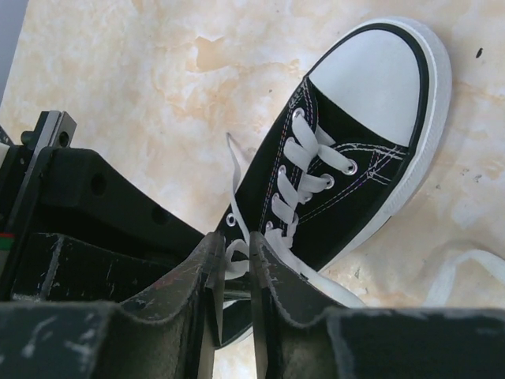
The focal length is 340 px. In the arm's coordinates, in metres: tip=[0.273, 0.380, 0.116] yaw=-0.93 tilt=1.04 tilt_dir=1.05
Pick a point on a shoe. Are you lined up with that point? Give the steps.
Shoe: at (340, 165)
Spot straight below the gripper: (287, 231)
Offset right in the image ≈ 0.028 m
Offset up in the image ≈ 0.037 m
Image right, in the arm's axes = (cos(yaw), sin(yaw)) = (cos(-0.93), sin(-0.93)) = (0.598, -0.802)
Image up, in the arm's axes = (-sin(yaw), cos(yaw)) = (0.802, 0.598)
Move = offset right × image right + offset up × image up = 0.028 × (0.598, -0.802) + 0.037 × (0.802, 0.598) = (0.046, 0.000) m
New position = tip + move = (0.273, 0.380) + (0.046, 0.000) = (0.319, 0.380) m
Length of the move = √(0.046² + 0.000²) = 0.046 m
Lined up (within 0.02 m)? 0.046 ≥ 0.02, so no
